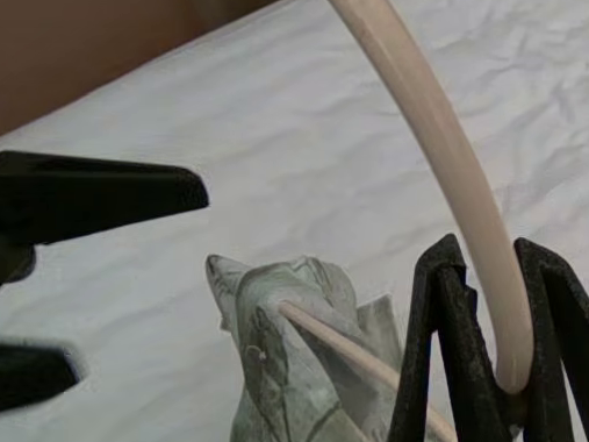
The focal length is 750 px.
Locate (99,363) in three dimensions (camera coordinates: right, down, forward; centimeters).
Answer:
(-16.6, 12.4, 67.6)

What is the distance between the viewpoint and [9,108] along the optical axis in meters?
1.671

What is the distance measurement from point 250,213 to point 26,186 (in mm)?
478

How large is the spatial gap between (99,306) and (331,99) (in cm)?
31.1

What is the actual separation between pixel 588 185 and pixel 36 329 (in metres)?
0.513

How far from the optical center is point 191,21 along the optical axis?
5.521ft

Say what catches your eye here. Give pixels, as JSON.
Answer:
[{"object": "cream hanger", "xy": [436, 138]}]

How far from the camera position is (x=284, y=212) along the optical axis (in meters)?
0.724

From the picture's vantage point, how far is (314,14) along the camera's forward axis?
0.913m

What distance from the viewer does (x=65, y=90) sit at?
1678 millimetres

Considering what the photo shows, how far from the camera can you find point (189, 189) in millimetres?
252

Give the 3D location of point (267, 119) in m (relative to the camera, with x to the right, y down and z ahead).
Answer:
(-0.025, -0.105, 0.815)

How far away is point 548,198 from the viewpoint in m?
0.636

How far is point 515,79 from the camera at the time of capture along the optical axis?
739 mm

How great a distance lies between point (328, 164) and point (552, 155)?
21.8 centimetres
